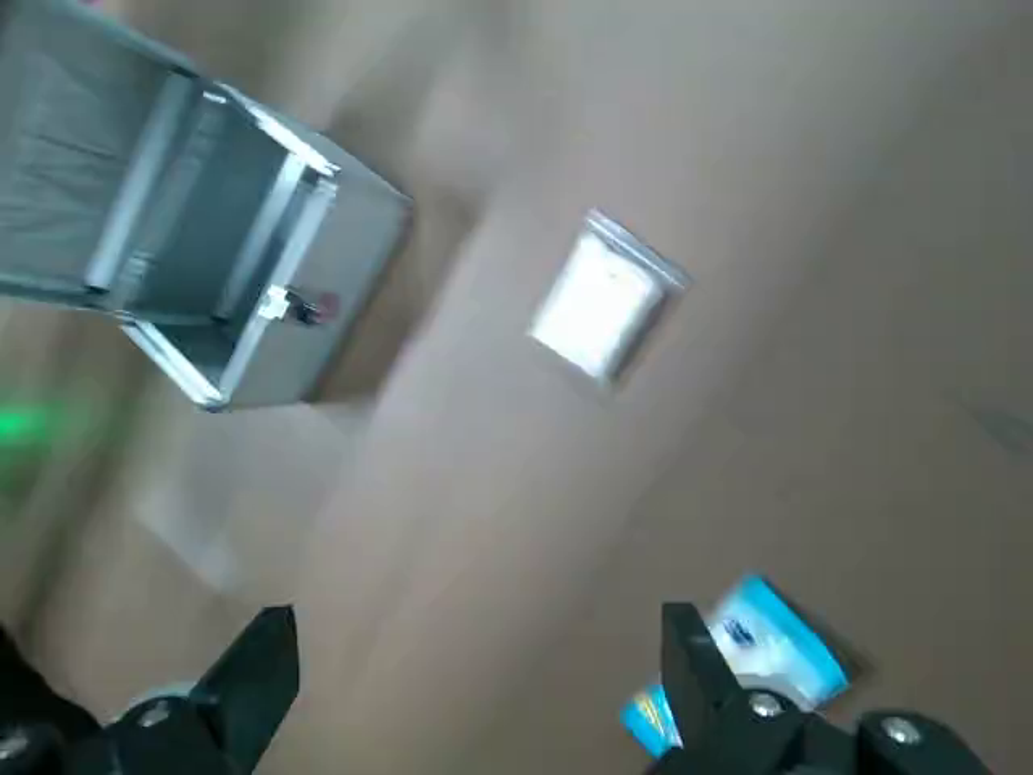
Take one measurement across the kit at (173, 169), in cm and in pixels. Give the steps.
Physical size ≈ 24.6 cm
Edges: (96, 310), (222, 83)
Size in the image = √((222 − 96)² + (310 − 83)²) = 260 px
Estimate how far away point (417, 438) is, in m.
0.615
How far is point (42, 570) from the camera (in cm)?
87.1
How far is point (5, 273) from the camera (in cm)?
52.9
